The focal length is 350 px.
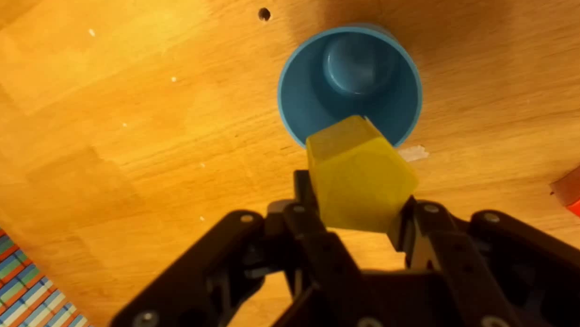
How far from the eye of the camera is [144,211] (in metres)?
0.410

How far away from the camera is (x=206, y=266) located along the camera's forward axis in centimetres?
9.5

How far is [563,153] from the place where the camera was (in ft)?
0.824

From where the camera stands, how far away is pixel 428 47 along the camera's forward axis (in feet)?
0.782

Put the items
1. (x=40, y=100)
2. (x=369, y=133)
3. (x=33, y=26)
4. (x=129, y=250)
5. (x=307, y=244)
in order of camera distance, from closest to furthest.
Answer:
1. (x=307, y=244)
2. (x=369, y=133)
3. (x=33, y=26)
4. (x=40, y=100)
5. (x=129, y=250)

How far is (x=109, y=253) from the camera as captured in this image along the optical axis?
47.6 cm

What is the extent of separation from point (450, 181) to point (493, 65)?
95 millimetres

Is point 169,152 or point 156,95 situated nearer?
point 156,95

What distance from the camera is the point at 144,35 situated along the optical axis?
0.949 ft

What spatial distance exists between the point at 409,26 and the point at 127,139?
285mm

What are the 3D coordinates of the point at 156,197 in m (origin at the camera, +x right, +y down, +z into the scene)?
(-0.152, 0.039, 0.391)

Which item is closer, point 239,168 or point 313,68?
point 313,68

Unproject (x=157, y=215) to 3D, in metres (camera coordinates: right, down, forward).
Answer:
(-0.157, 0.062, 0.407)

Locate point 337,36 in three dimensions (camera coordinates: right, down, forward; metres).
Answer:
(0.033, -0.089, 0.244)

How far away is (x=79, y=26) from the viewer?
11.87 inches

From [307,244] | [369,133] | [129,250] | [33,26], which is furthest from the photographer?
[129,250]

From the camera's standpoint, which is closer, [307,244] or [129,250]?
[307,244]

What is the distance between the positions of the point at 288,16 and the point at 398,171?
0.543ft

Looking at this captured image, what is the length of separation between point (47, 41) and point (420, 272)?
0.371m

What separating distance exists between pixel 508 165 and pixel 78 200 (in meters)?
0.465

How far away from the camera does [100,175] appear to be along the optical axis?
1.300 feet

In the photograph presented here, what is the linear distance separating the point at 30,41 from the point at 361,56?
1.007ft

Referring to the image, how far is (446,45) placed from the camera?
23.5 centimetres
